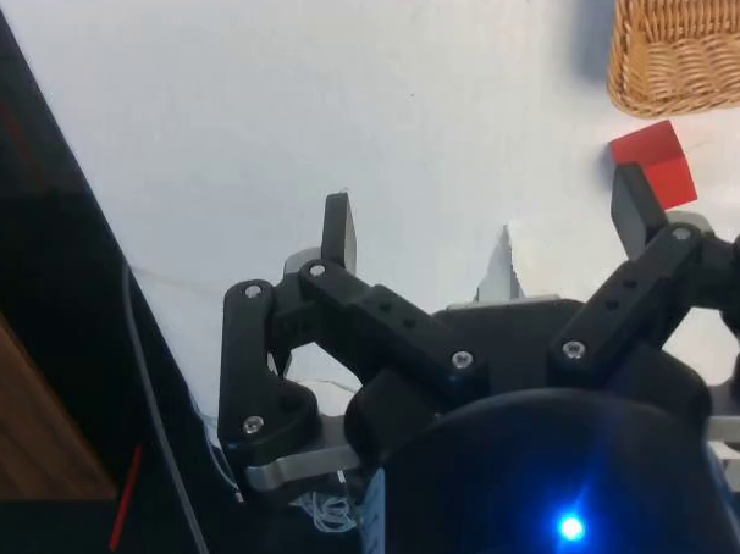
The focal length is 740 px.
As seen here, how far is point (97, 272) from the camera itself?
63.02 inches

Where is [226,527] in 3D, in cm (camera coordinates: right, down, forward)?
(-24.6, 43.0, 127.5)

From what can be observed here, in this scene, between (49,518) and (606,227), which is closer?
(606,227)

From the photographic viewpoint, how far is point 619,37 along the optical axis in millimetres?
490

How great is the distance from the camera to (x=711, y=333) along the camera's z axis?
783 mm

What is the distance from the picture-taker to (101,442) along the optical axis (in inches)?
51.35

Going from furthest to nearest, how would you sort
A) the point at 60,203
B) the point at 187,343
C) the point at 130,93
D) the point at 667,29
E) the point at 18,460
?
the point at 60,203, the point at 18,460, the point at 187,343, the point at 130,93, the point at 667,29

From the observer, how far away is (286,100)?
1.981 feet

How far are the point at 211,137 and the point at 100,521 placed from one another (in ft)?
2.764

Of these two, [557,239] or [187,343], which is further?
[187,343]

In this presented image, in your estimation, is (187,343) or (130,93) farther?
(187,343)

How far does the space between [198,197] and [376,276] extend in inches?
7.46

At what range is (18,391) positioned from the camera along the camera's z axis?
1.033 metres

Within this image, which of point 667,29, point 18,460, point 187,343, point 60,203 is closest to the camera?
point 667,29

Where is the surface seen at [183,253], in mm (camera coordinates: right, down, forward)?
(-183, -23, 735)

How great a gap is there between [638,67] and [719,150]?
0.147 metres

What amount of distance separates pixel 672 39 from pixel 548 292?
263mm

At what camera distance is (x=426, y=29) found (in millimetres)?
555

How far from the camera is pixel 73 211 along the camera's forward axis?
1703 millimetres

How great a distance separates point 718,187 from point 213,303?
50.0cm

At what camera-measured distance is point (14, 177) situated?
1.644m

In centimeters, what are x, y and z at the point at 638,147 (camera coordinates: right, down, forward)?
(21.5, -10.4, 59.9)

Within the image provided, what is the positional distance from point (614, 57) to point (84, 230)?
142.6 cm
